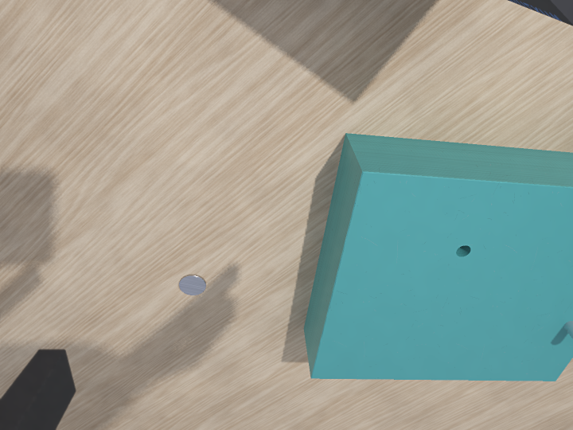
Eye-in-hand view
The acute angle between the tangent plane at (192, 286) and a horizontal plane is 0 deg.
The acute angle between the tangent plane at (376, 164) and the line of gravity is 0 deg.
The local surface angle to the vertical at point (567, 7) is 90 deg.
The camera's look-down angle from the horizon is 55 deg.
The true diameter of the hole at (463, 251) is 9 mm.
